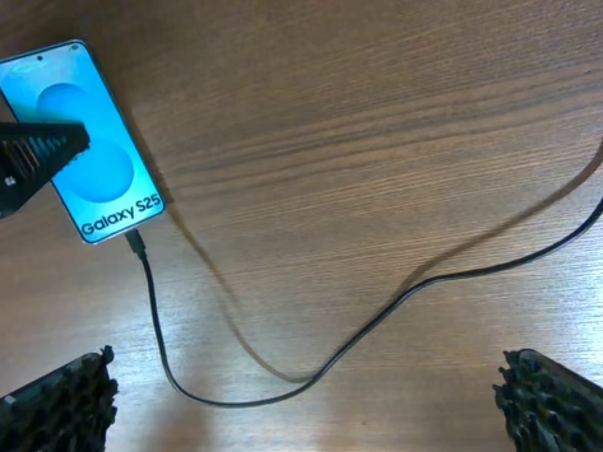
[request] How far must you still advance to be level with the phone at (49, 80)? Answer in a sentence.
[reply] Projected onto the approach axis, the distance from the fingertips to the phone at (49, 80) comes to 25.9cm.
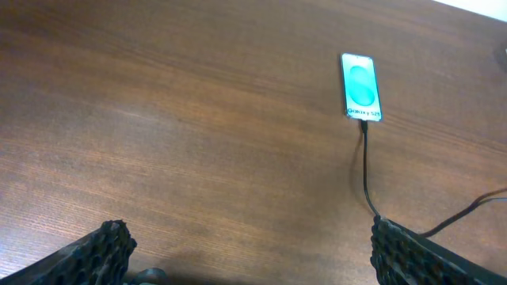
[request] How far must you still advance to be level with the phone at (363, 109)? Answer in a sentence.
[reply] Projected onto the approach axis, the distance from the fingertips to the phone at (363, 109) comes to 38.4cm.
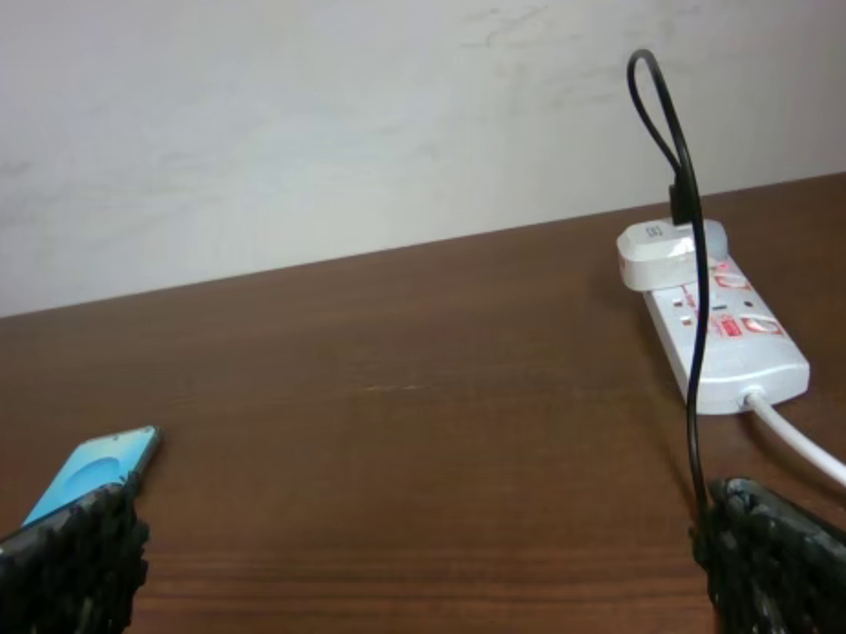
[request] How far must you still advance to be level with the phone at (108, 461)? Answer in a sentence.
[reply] Projected onto the approach axis, the distance from the fingertips to the phone at (108, 461) comes to 25.7cm.
